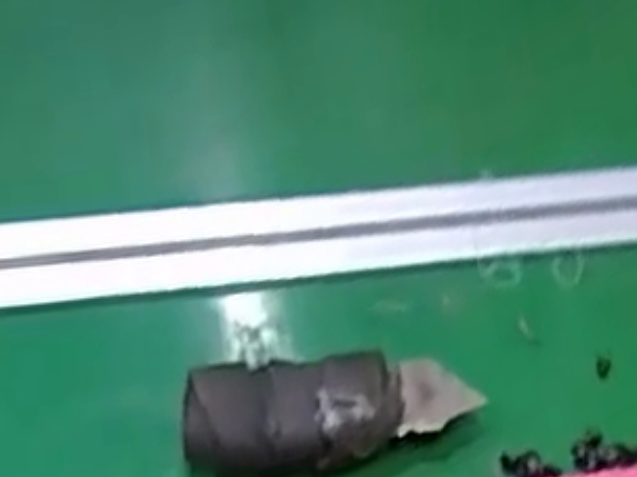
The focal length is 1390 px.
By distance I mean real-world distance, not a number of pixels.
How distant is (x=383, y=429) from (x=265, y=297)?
0.250ft

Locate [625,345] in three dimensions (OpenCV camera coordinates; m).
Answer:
(0.084, 0.029, 0.375)

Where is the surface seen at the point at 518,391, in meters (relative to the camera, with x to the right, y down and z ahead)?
(0.053, 0.041, 0.365)

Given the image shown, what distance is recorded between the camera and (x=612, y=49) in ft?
4.717

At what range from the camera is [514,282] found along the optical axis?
1.291ft

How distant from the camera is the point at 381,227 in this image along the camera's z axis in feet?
1.430

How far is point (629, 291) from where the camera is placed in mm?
392

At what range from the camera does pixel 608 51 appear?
4.708ft

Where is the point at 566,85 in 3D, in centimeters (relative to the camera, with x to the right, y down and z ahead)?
(26.1, -16.2, 144.7)

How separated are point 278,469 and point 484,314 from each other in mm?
83

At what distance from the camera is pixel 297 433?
33.6 centimetres

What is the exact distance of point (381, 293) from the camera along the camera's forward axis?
1.301 feet

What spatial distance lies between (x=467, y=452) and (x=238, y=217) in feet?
0.408

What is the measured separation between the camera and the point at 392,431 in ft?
1.113

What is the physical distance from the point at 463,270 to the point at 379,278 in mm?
25

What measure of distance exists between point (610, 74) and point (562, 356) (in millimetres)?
1136

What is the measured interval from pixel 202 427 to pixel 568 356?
0.338ft

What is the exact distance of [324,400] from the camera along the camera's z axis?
336 millimetres
